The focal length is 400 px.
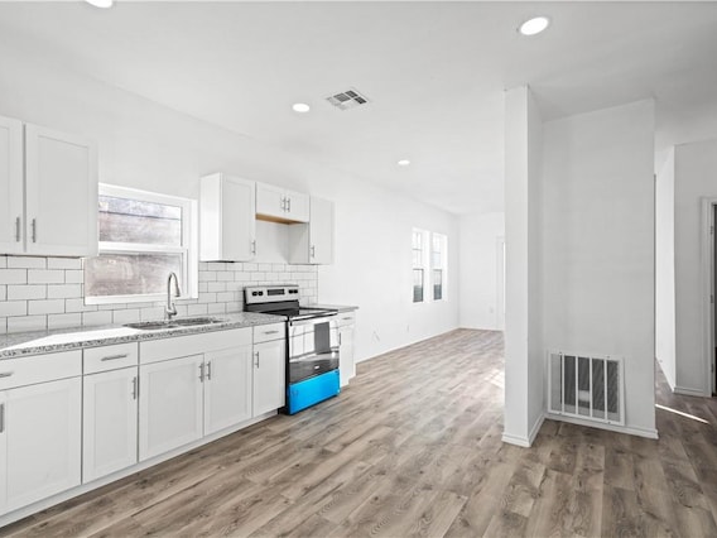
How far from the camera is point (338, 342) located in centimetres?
431

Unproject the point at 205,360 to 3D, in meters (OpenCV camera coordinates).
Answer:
(-1.13, 0.67, 2.91)

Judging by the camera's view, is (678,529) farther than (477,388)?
No

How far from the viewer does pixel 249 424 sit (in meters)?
3.36

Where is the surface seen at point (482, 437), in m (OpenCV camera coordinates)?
(0.98, 1.33, 3.18)

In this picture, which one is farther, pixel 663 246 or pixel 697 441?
pixel 663 246

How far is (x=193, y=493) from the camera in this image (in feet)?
7.73

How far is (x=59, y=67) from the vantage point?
8.85 ft

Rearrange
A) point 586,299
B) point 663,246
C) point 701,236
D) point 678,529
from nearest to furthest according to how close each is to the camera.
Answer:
1. point 678,529
2. point 586,299
3. point 701,236
4. point 663,246

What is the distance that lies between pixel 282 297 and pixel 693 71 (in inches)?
154

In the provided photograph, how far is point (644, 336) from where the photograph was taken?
3314mm

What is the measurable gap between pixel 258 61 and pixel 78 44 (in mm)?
1086

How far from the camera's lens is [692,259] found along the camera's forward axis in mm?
4328

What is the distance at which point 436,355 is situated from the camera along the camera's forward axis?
6248 mm

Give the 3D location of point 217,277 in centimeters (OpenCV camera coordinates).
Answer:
(-135, 8, 379)

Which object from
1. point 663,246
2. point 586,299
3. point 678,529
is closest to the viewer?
point 678,529

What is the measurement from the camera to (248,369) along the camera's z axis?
326 cm

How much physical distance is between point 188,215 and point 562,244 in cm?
337

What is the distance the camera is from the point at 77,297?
276 cm

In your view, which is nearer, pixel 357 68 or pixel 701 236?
pixel 357 68

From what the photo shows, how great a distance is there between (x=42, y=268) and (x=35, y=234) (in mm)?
379

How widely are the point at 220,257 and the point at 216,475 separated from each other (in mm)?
1729

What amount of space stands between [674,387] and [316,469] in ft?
13.3
